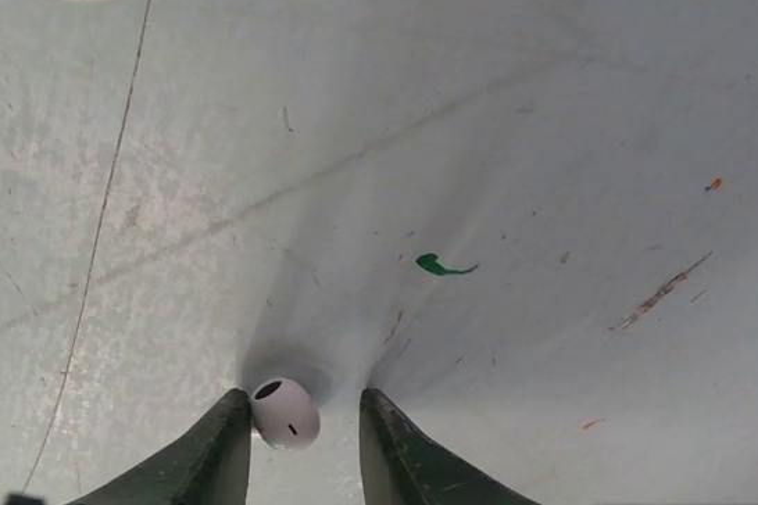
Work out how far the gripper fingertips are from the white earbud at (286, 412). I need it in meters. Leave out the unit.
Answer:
0.006
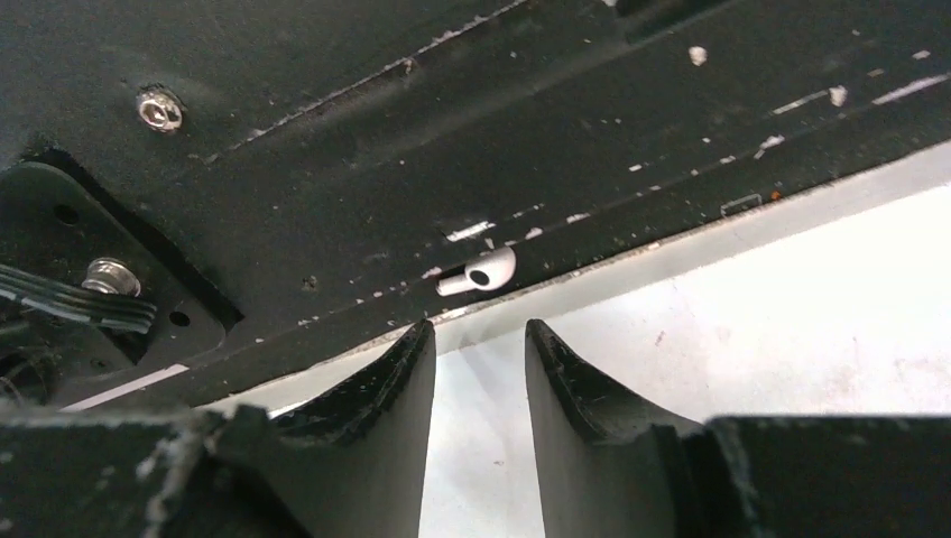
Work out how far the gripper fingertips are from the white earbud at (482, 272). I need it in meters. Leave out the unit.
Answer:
0.020
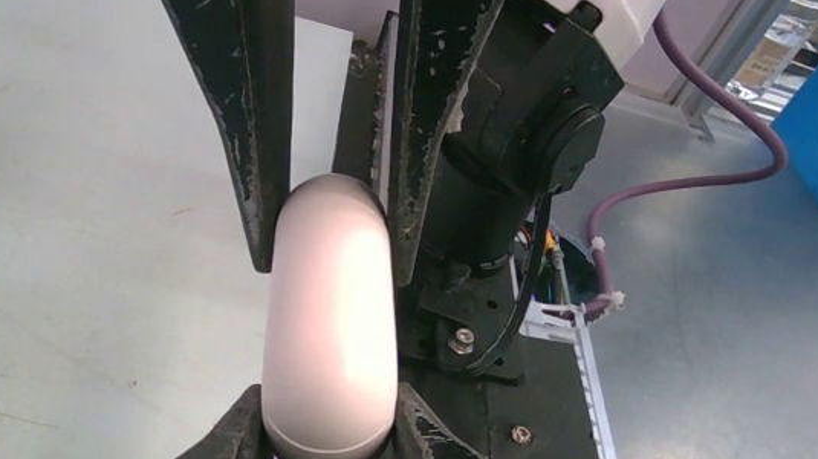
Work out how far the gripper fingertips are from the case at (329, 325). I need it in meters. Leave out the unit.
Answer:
0.037
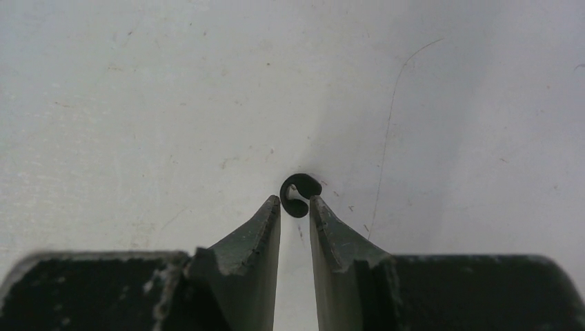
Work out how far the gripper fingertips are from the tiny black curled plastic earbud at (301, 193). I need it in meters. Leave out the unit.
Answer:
0.033
